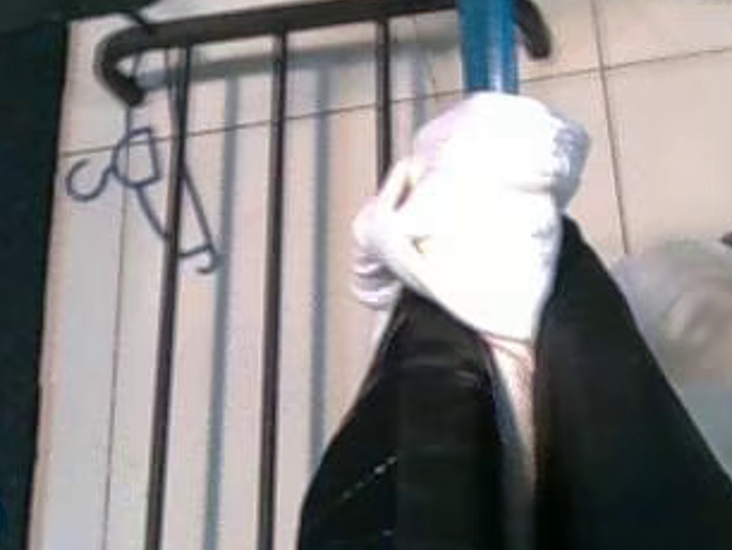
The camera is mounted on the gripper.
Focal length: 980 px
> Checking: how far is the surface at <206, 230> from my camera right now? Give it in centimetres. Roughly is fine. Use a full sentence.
In camera coordinates, the surface at <206, 230> has a depth of 103 centimetres.
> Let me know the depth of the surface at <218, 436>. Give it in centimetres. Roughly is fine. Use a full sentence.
From the lens, the surface at <218, 436> is about 97 centimetres away.
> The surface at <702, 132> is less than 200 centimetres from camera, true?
Yes.
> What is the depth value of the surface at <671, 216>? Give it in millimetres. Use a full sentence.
In camera coordinates, the surface at <671, 216> has a depth of 897 millimetres.
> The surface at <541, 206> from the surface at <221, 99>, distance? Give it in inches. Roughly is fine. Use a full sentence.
The estimated distance from the surface at <221, 99> to the surface at <541, 206> is 40 inches.
